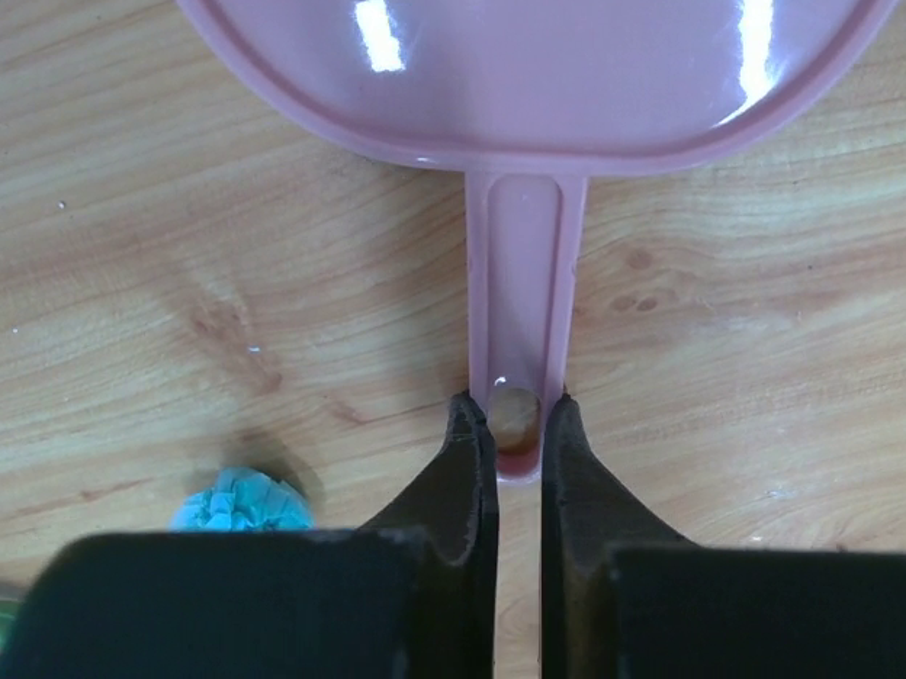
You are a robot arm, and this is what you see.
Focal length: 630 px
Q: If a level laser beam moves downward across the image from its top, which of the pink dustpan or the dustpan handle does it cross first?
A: the pink dustpan
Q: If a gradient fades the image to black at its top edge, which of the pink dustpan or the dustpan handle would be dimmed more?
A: the pink dustpan
